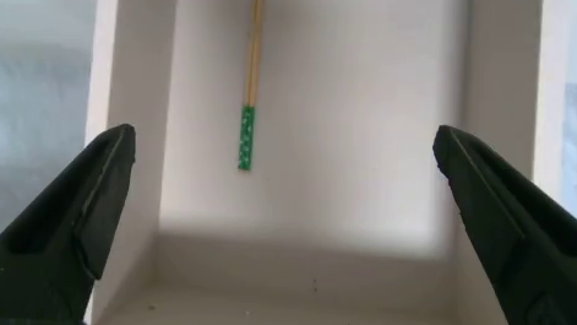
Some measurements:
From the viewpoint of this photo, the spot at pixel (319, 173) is 45.1 cm away.
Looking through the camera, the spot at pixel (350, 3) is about 42.7 cm away.
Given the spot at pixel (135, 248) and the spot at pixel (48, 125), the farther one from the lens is the spot at pixel (48, 125).
